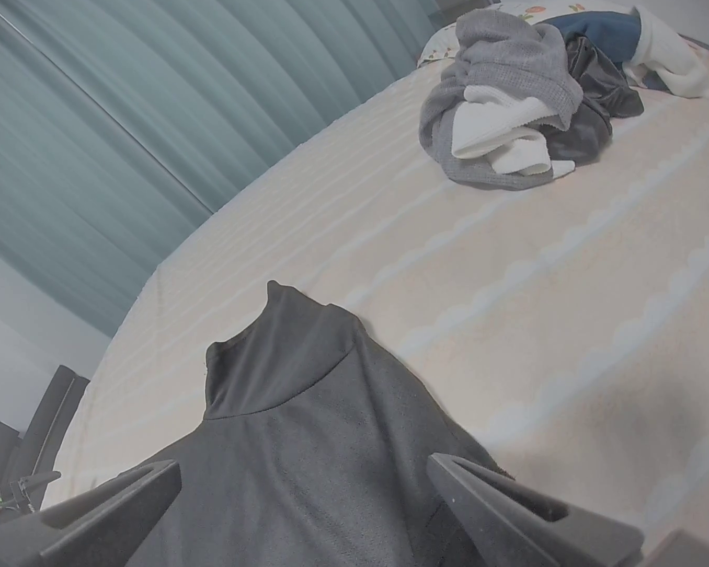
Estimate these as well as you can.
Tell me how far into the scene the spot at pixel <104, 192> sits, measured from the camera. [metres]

1.118

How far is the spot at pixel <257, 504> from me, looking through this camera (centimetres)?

14.1

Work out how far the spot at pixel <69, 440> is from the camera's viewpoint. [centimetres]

41.5

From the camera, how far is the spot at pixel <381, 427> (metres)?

0.142

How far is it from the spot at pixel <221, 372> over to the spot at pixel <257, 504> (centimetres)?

14.6

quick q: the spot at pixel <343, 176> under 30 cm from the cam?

Nope.

